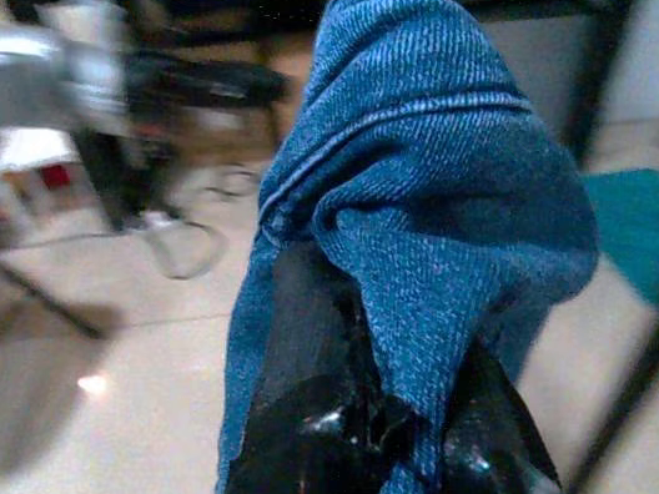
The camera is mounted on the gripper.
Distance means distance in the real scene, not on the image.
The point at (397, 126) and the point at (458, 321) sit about 0.03 metres from each other.
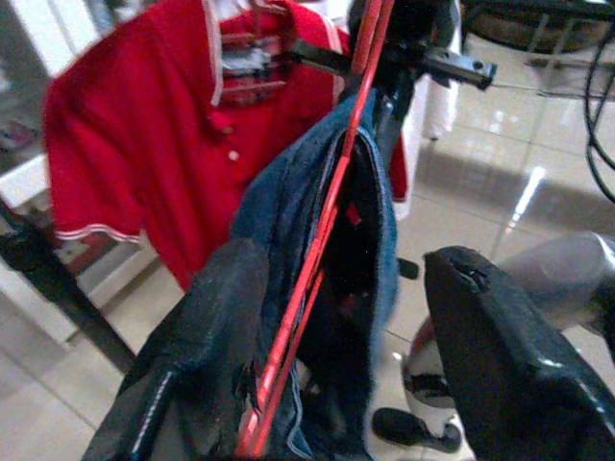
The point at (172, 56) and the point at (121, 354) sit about 0.33 metres from each other.
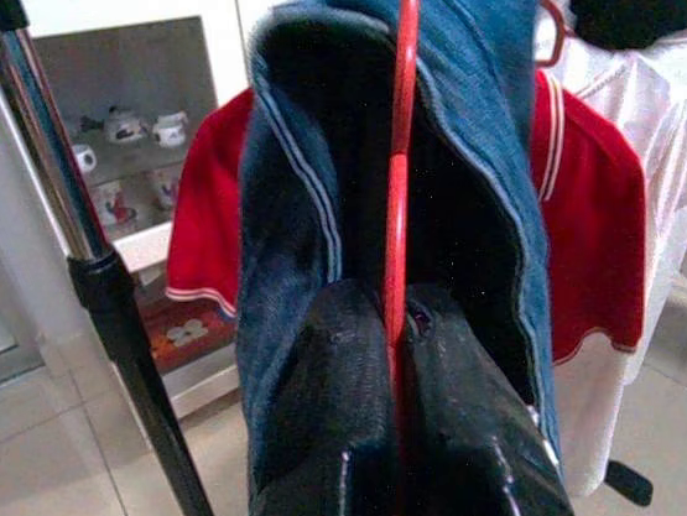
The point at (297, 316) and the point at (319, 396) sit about 0.05 metres from each other.
